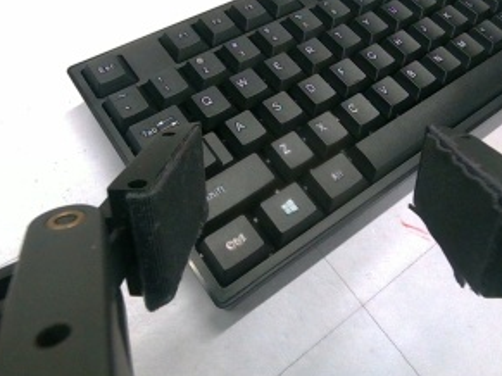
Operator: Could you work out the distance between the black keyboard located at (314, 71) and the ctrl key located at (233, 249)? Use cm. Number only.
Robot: 9.3
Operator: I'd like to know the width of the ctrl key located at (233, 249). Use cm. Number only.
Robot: 2.0
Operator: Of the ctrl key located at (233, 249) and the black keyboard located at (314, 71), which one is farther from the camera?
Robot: black keyboard
